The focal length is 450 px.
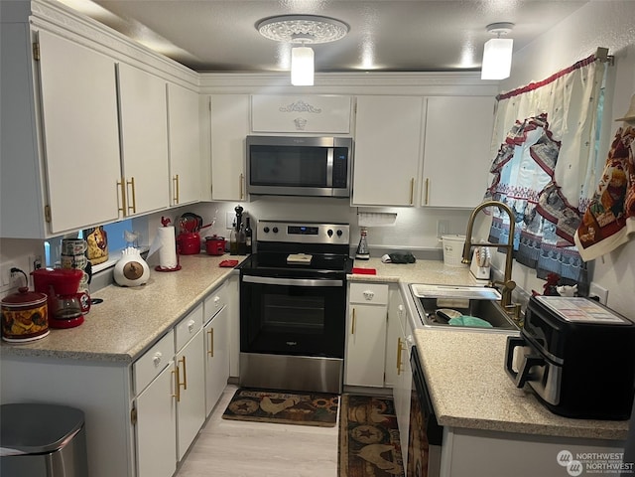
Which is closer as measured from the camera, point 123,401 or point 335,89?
point 123,401

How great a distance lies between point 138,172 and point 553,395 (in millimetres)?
2099

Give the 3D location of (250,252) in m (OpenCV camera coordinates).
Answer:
(-0.52, 0.11, 3.47)

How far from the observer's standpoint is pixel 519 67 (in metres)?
2.65

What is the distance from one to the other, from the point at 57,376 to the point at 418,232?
8.47ft

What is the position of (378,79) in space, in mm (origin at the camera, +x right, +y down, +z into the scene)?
(417, -1082, 3072)

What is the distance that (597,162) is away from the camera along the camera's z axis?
1738mm

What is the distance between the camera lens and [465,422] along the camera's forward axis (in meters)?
1.32

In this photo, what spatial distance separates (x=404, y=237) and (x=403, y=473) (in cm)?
170

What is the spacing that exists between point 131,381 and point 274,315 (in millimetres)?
1404

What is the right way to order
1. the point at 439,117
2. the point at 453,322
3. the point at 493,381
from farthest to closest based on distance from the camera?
the point at 439,117 → the point at 453,322 → the point at 493,381

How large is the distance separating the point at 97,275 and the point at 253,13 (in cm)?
156

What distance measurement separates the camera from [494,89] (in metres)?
3.03

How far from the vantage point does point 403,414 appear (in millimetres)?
2365

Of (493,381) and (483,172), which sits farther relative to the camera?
(483,172)

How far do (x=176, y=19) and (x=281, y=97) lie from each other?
43.2 inches

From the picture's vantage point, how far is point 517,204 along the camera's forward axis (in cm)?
244

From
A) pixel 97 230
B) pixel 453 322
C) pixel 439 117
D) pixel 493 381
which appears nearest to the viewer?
pixel 493 381

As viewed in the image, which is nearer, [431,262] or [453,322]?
[453,322]

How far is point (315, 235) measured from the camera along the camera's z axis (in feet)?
11.3

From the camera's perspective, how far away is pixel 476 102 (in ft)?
9.98

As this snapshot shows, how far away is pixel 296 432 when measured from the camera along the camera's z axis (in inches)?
107

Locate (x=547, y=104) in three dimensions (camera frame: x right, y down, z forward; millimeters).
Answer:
(1088, -632, 2129)
